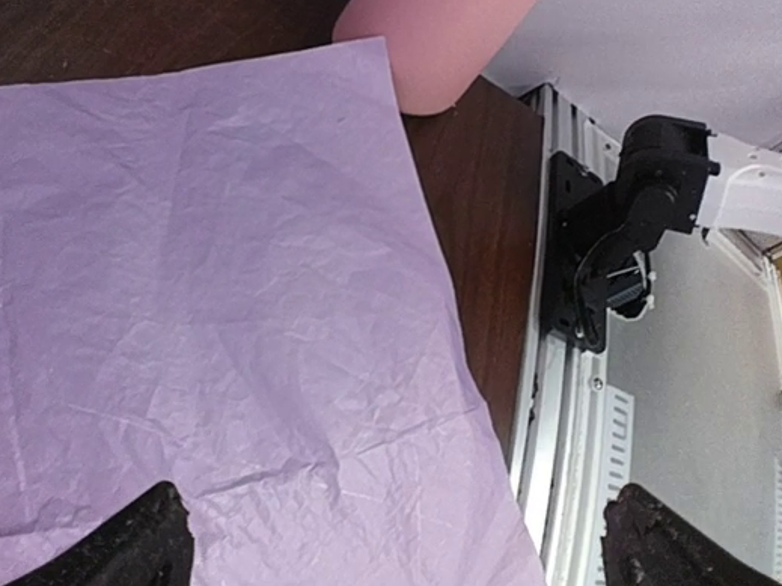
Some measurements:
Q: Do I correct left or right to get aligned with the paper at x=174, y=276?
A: left
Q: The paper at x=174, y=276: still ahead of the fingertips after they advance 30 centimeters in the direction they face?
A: No
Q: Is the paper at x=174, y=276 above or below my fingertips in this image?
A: Above
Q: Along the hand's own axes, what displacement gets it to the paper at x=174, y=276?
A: Left by 12.3 centimeters, down by 3.1 centimeters and forward by 17.0 centimeters
